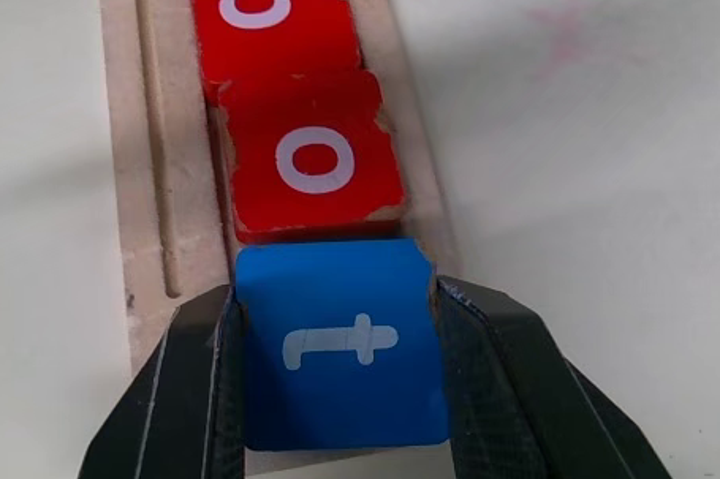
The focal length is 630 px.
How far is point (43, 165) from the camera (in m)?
0.126
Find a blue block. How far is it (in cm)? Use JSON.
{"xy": [341, 340], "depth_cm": 9.4}
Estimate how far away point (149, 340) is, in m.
0.115
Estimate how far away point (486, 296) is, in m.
0.086
